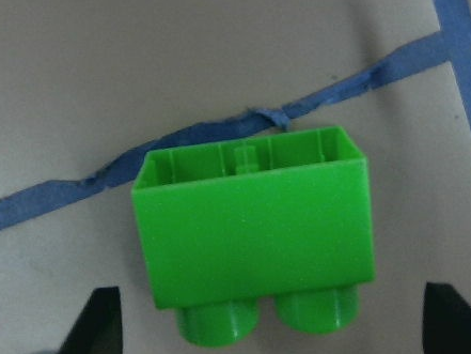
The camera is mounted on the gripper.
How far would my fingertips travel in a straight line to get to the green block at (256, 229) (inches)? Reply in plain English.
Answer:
The green block at (256, 229) sits 1.5 in from the gripper's fingertips.
